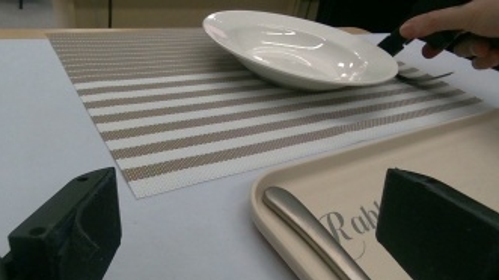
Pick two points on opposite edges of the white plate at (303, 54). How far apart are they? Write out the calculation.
Real size ≈ 18.7 cm
Edges: (210, 35), (395, 72)
Size in pixels = √((395 − 210)² + (72 − 35)²) = 189 px
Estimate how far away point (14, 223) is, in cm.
16.1
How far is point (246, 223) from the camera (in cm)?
18.4
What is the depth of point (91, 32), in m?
0.385
